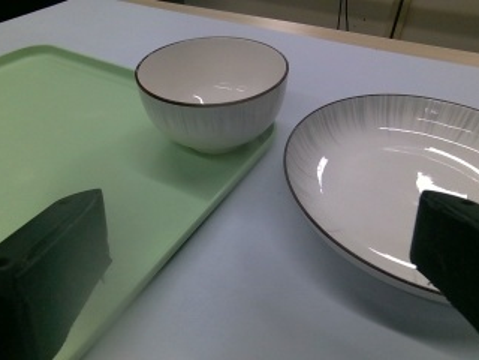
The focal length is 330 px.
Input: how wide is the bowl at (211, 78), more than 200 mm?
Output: no
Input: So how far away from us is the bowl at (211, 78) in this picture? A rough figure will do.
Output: 30 cm
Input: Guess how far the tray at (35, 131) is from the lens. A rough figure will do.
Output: 30 cm
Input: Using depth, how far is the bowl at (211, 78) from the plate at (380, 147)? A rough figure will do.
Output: 16 cm
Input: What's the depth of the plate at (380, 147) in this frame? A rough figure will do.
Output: 26 cm
